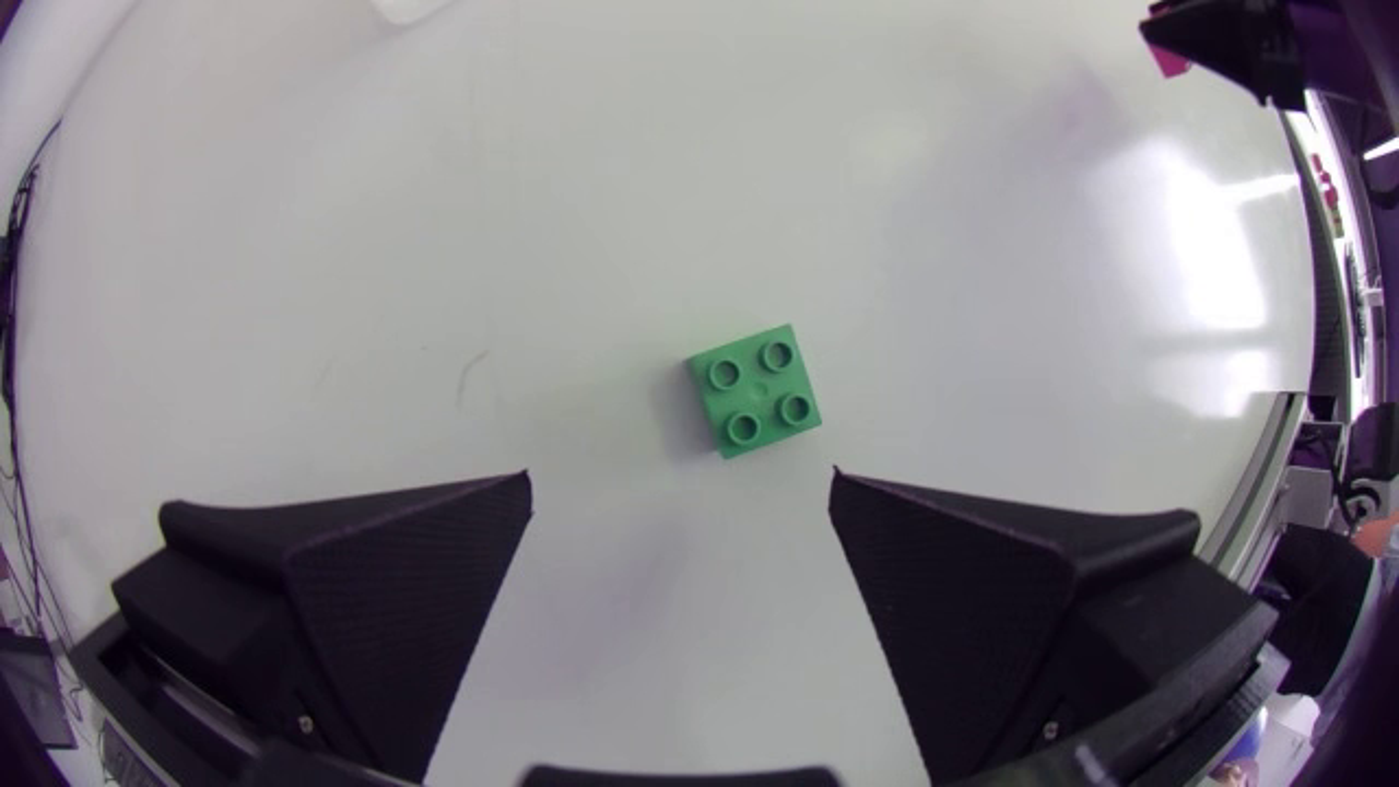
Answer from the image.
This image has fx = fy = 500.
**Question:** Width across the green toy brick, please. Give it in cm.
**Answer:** Approx. 3.0 cm

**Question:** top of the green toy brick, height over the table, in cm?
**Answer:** Approx. 2.2 cm

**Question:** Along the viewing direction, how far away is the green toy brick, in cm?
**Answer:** Approx. 13.9 cm

